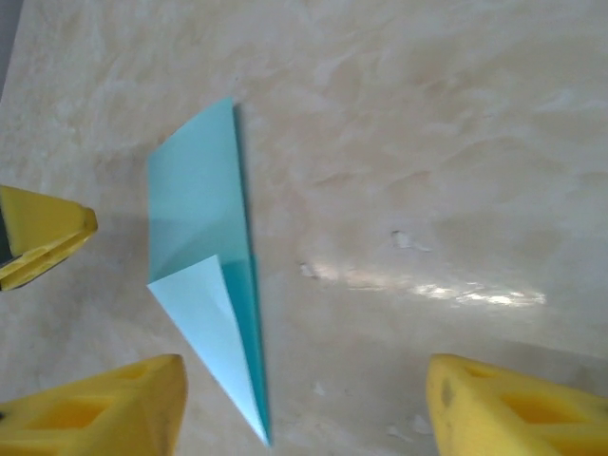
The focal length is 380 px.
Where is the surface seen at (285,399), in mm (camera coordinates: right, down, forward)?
(-9, 82, 181)

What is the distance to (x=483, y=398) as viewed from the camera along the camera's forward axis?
68mm

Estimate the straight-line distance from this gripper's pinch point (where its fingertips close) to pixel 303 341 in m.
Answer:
0.089

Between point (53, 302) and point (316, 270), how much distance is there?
0.297 meters

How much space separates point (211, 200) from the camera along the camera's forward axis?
23.7cm

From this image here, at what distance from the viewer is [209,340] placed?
0.688ft

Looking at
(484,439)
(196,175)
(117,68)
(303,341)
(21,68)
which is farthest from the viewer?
(21,68)

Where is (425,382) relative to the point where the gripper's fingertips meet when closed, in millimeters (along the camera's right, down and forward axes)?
(47, 23, 52)

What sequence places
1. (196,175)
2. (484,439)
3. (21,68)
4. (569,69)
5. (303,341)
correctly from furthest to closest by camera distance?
(21,68) > (196,175) > (303,341) > (569,69) > (484,439)

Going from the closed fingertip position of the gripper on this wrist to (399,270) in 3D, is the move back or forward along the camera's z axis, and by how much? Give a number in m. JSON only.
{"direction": "forward", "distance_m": 0.065}

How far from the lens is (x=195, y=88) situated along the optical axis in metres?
0.267

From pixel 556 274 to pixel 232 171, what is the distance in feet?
0.569

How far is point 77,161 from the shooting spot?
0.368 meters

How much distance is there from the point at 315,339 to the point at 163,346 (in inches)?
4.68

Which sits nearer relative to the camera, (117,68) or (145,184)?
(145,184)

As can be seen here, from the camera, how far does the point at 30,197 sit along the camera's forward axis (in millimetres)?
181

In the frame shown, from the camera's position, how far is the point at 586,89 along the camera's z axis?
129 mm

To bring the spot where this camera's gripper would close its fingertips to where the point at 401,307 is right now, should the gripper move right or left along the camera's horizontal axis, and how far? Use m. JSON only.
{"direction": "right", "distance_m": 0.040}

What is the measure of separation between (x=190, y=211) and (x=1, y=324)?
1.102 ft

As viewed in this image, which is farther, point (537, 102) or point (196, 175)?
point (196, 175)

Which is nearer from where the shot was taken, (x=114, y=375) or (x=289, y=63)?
(x=114, y=375)

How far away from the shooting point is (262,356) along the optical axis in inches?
7.61

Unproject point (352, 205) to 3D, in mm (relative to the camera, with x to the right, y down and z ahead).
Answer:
(23, -12, 176)

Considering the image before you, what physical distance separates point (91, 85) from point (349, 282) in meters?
0.358

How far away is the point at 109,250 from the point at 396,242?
0.800 feet

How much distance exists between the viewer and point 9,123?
52.3 centimetres

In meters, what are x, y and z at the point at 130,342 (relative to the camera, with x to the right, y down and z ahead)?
(-0.124, 0.079, 0.264)
